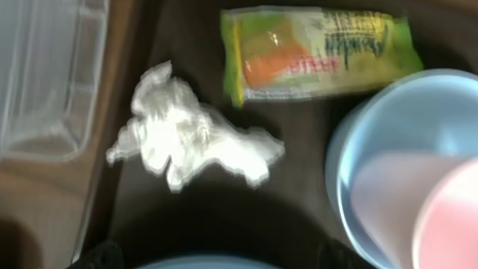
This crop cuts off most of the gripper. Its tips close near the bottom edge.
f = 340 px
| the light blue bowl at (442,113) side-to-side offset from the fingertips | 0.14 m right |
| end effector to the light blue bowl at (442,113) axial | 0.13 m |
